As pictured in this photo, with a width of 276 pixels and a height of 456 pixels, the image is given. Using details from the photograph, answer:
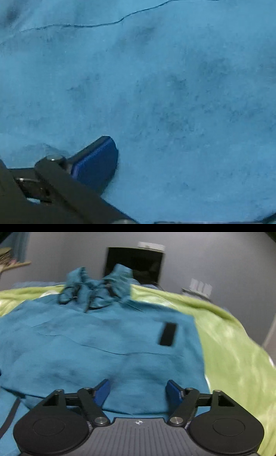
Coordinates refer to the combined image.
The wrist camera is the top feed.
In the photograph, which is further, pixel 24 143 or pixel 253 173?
pixel 24 143

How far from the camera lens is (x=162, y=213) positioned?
134 millimetres

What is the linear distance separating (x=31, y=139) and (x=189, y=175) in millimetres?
99

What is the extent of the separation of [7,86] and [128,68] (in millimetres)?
97

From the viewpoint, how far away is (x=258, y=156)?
13.6 cm

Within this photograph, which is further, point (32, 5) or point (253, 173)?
point (32, 5)

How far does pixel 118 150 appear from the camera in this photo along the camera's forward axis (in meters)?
0.159

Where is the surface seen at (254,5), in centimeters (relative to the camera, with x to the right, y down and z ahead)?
(8.3, -7.8, 18.8)

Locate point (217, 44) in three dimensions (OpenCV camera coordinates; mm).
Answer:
(51, -44, 178)

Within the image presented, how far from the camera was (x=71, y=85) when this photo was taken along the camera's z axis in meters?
0.193

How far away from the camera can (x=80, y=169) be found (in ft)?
0.373

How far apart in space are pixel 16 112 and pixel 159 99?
9.9 cm

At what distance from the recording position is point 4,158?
0.530ft

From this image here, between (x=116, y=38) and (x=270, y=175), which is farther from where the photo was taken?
(x=116, y=38)

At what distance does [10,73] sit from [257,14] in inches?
7.65

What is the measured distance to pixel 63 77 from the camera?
199mm

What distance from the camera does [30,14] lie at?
247 millimetres

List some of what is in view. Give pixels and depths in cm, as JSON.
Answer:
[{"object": "teal jacket", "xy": [201, 48], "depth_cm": 18.0}]
